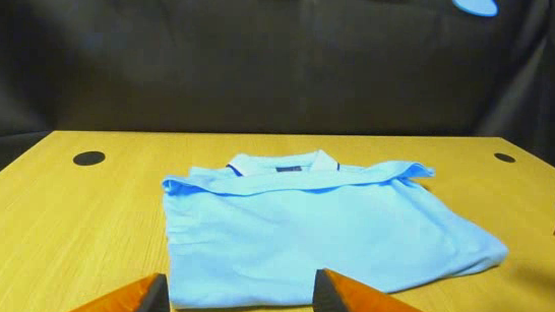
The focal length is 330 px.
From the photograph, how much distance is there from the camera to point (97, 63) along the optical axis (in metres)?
0.489

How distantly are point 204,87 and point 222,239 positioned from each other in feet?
1.149

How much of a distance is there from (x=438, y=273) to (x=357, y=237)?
99 mm

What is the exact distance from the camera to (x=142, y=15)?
47.0cm

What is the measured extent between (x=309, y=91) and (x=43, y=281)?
54.4 cm

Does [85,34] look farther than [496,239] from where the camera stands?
Yes

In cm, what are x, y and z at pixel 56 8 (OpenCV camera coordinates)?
(-38.0, -29.5, 41.7)

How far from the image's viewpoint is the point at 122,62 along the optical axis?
0.500m

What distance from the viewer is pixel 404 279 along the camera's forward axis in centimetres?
26.6

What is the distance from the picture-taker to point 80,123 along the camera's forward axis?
0.533 meters

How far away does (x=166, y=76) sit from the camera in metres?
0.532

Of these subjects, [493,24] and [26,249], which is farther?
[493,24]

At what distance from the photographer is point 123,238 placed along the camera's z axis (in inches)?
11.35

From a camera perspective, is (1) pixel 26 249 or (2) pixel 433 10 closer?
(1) pixel 26 249

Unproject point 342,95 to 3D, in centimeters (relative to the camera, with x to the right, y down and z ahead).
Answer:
(12.9, -13.5, 62.3)

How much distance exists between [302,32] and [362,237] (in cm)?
41.4

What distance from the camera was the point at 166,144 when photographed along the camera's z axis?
20.72 inches

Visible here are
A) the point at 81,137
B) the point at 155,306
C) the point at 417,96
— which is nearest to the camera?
the point at 155,306

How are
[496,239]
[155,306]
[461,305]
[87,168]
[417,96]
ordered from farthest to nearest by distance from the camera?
[417,96], [87,168], [496,239], [461,305], [155,306]

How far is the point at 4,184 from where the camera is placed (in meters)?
0.330

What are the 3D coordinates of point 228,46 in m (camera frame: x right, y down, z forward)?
(-0.083, -0.217, 0.531)

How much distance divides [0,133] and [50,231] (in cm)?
40.7

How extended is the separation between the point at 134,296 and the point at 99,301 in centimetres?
1.5
